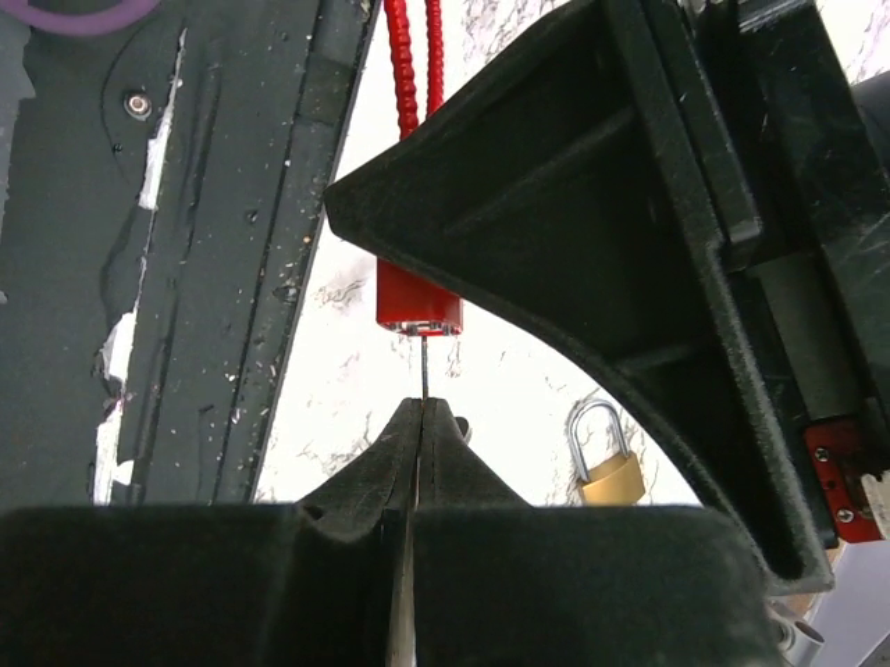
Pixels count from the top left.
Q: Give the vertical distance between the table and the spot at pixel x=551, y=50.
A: Around 23.5cm
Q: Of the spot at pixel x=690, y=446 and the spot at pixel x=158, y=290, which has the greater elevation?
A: The spot at pixel x=690, y=446
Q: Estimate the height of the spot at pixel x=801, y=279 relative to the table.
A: Around 27.1cm
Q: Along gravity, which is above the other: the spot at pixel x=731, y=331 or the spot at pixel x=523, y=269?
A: The spot at pixel x=731, y=331
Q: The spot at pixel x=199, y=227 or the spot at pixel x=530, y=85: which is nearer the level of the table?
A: The spot at pixel x=199, y=227
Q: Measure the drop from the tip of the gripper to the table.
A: Around 20.4cm
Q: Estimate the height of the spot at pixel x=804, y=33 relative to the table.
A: Around 26.9cm
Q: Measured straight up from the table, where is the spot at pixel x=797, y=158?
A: Around 27.4cm
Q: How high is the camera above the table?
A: Around 33.1cm
